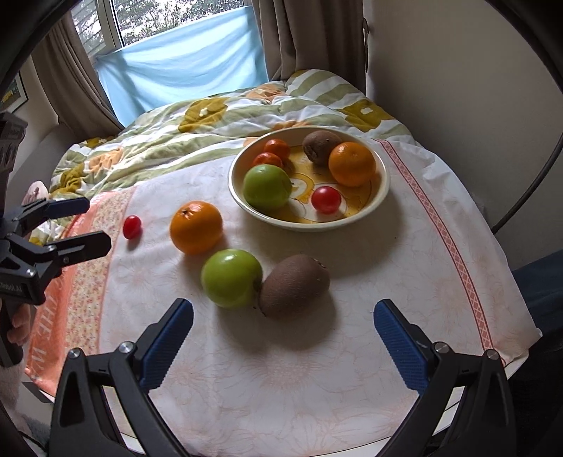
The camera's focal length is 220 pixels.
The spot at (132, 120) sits 1.13 m from the camera.
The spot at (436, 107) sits 0.59 m from the camera.
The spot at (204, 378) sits 0.16 m from the camera.
